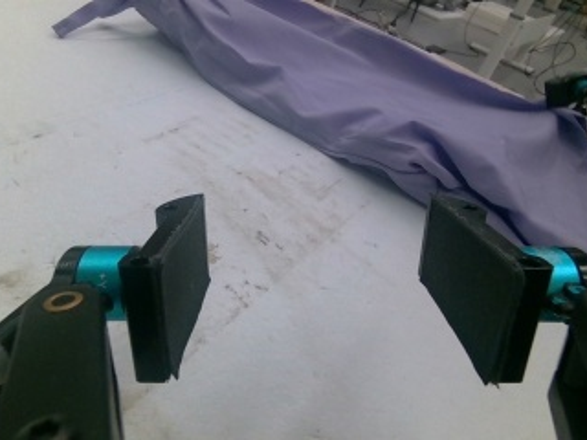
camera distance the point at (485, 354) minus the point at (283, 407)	-60mm
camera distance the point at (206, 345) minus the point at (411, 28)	-2824mm
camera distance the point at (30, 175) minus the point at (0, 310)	52mm
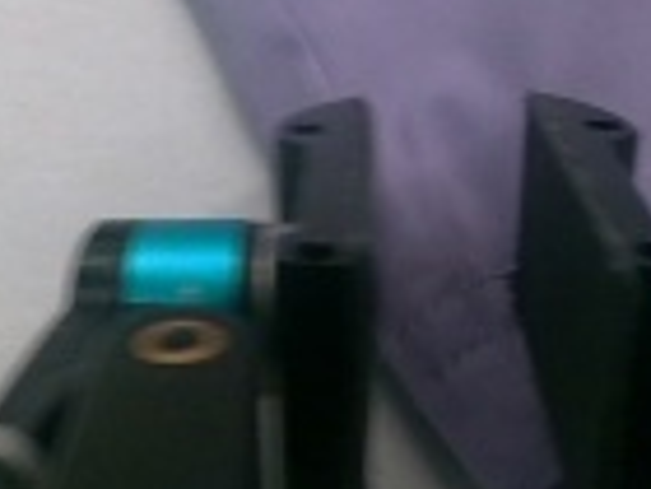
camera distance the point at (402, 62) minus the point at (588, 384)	34mm
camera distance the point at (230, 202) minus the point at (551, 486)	25mm
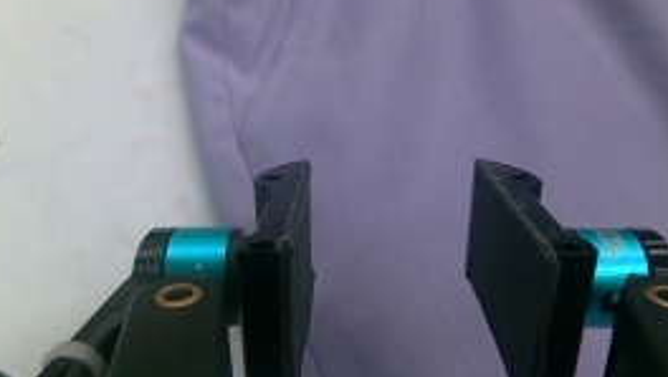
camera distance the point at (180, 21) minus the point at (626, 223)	26mm
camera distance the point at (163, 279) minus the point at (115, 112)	-77mm
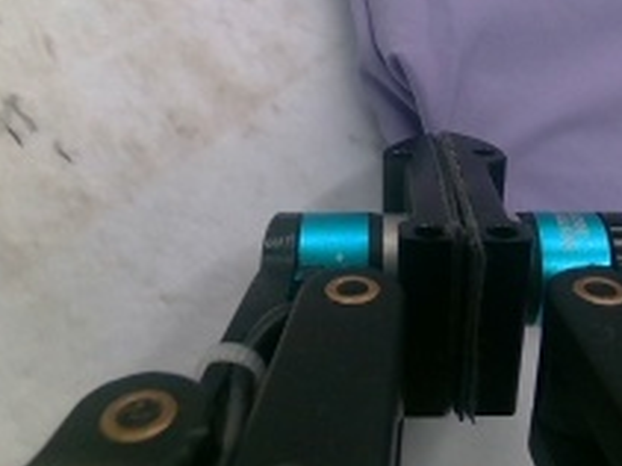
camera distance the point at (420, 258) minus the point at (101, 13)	-45mm
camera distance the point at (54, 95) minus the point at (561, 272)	38mm
